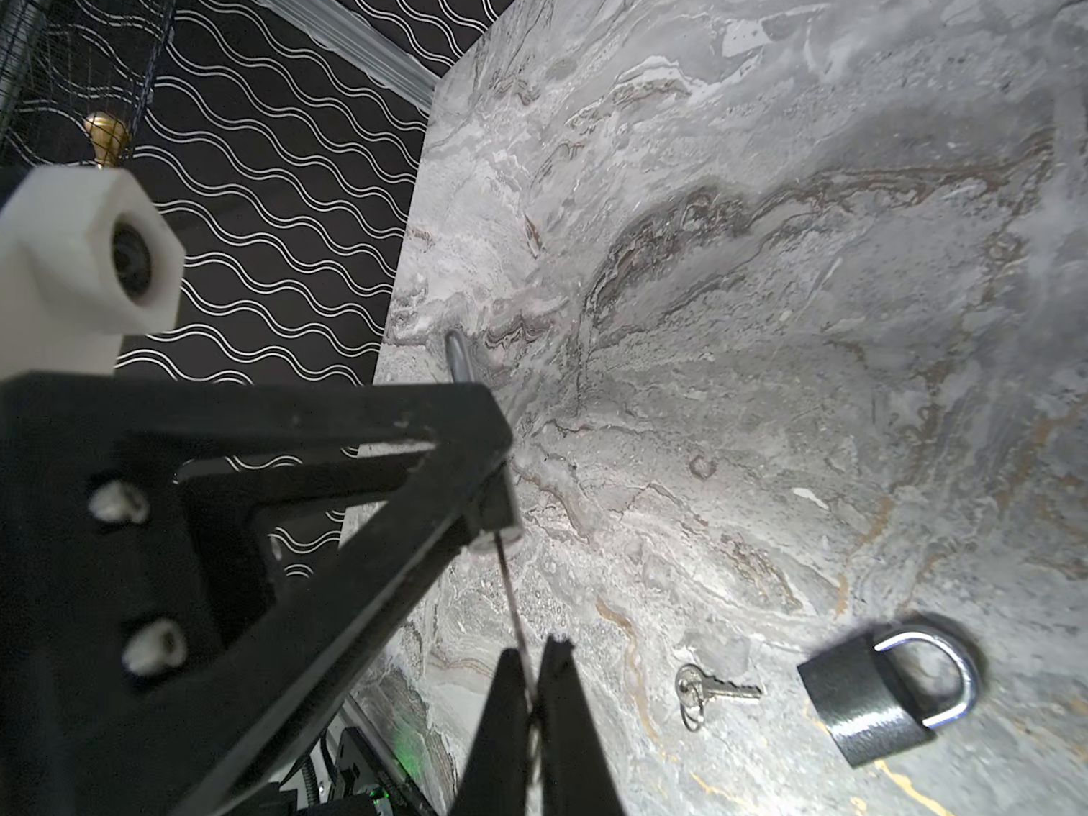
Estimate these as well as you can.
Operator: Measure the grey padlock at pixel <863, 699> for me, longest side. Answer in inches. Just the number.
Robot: 2
